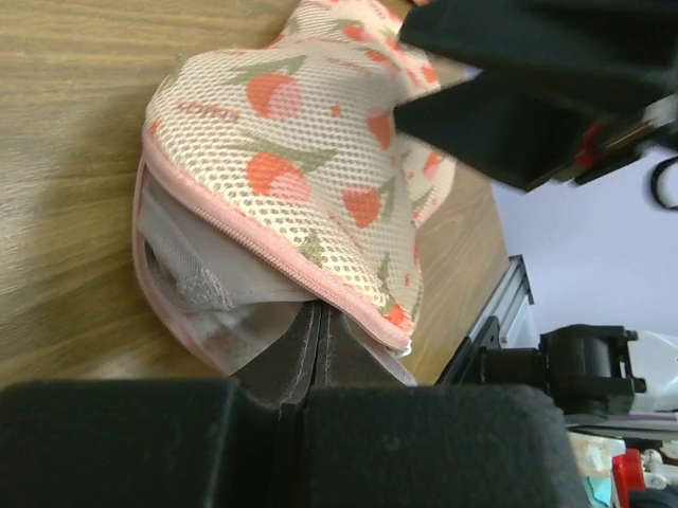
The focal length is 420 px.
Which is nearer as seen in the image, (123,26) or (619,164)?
(619,164)

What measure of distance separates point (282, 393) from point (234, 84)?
0.125 metres

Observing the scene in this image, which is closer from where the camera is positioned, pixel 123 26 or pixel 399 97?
pixel 123 26

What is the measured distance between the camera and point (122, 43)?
7.11 inches

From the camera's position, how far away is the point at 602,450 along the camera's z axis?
780mm

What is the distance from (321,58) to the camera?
188 mm

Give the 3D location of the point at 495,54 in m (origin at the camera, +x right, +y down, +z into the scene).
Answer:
(0.048, -0.064, 0.129)

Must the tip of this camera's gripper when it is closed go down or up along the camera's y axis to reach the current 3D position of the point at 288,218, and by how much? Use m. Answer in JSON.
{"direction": "up", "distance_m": 0.031}

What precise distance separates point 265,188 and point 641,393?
384 millimetres

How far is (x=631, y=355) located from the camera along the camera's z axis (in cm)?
37.0

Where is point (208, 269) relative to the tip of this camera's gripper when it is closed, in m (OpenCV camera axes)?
(-0.037, -0.015, -0.014)

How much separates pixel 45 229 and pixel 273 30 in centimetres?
19.5

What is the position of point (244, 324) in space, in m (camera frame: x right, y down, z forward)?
(-0.035, 0.024, 0.150)

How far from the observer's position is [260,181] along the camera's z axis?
130 mm

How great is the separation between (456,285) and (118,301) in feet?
1.214

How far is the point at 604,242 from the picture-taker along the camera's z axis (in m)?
0.631

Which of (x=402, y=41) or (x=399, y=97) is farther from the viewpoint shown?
(x=399, y=97)

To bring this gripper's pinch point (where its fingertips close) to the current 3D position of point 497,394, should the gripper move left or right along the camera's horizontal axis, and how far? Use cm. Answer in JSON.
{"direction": "right", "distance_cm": 1.9}

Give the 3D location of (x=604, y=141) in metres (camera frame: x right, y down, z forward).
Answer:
(0.103, -0.046, 0.161)

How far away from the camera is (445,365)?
410mm

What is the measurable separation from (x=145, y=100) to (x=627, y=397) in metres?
0.419

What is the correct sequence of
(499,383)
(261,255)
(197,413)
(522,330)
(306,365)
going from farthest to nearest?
(522,330)
(499,383)
(261,255)
(306,365)
(197,413)

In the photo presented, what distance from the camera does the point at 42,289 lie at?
0.469ft

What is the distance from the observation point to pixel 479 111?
210 mm

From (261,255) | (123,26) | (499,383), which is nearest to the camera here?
(261,255)

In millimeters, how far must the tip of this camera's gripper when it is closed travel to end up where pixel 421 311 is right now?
248

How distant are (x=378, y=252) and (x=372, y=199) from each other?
22 mm
